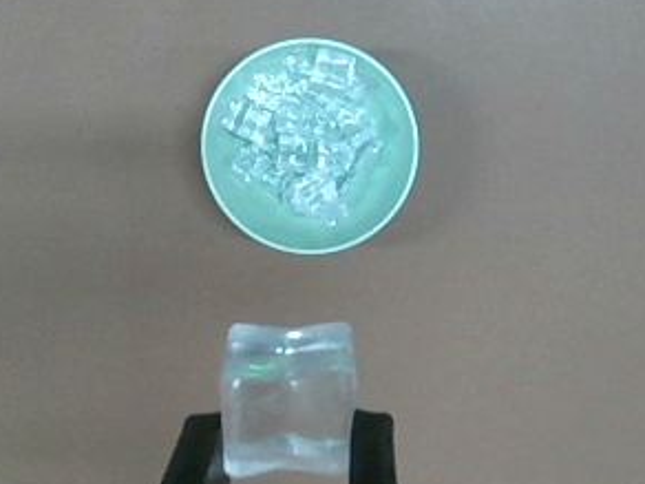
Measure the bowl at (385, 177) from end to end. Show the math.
Real size ≈ 13.6 cm
Opposite edges: (202, 145), (418, 145)
Size in pixels = 418 − 202 = 216 px
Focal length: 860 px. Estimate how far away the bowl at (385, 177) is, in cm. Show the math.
Distance = focal length × real size ÷ size in pixels = 860 × 13.6 ÷ 216 = 54.1 cm
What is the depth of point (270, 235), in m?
0.546
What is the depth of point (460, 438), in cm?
60.8
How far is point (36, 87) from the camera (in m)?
0.581
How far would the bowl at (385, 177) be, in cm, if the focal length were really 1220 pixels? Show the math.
Distance = focal length × real size ÷ size in pixels = 1220 × 13.6 ÷ 216 = 76.8 cm
